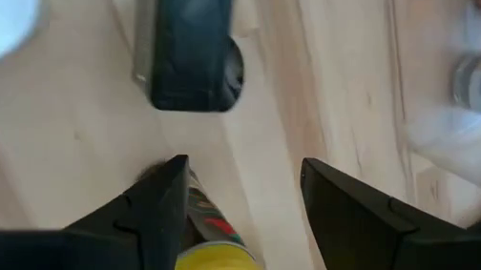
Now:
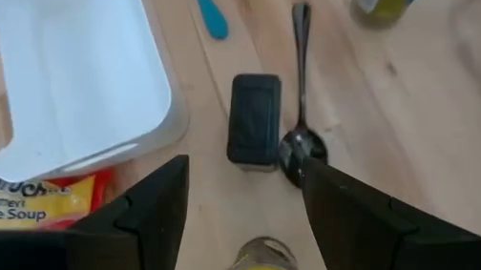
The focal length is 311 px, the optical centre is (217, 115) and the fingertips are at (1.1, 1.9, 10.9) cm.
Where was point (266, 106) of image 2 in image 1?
[211, 24]
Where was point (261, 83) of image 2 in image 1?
out of view
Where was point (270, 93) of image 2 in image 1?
[219, 3]
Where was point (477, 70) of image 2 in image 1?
out of view
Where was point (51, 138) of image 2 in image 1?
out of view
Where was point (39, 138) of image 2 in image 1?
out of view
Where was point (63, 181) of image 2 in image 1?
out of view
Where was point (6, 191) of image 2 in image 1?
out of view
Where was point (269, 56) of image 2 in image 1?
out of view
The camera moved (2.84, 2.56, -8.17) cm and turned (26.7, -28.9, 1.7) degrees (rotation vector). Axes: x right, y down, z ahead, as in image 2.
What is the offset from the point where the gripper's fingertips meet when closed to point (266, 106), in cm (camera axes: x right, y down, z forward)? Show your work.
In image 1: (211, 24)
Lens distortion: small
Without the rotation = (211, 24) rotated by (-26.7, 28.9, -1.7) degrees = (381, 171)
Shift in x = 381 - 266 = 115 px
Pixels from centre = 381 - 217 = 164 px
Depth = (focal length × move right - pixels from centre × move ahead) / shift = (311 × 2.84 - 164 × (-8.17)) / 115 = (883.24 - (-1339.88)) / 115 = 2223.12 / 115 = 19.3 cm
Right of the camera = (x - centre x) × depth / focal length = (266 - 217) × 19.3 / 311 = 3.0 cm
Down from the camera = (y - centre y) × depth / focal length = (106 - 115) × 19.3 / 311 = -0.6 cm
Offset = (right, down, depth) - fingertips = (3.0, -0.6, 19.3) - (1.1, 1.9, 10.9) = (1.9, -2.5, 8.4) cm
If I closed now, would that point be between the fingertips? no
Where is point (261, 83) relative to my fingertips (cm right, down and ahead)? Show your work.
In image 1: out of view, so can't triangulate
Depth by eye ≈ 19.7 cm
Right of the camera = (x - centre x) × depth / focal length = (261 - 217) × 19.7 / 311 = 2.8 cm
Down from the camera = (y - centre y) × depth / focal length = (83 - 115) × 19.7 / 311 = -2.0 cm
Offset = (right, down, depth) - fingertips = (2.8, -2.0, 19.7) - (1.1, 1.9, 10.9) = (1.7, -3.9, 8.8) cm
If I closed now, would that point be between the fingertips? no
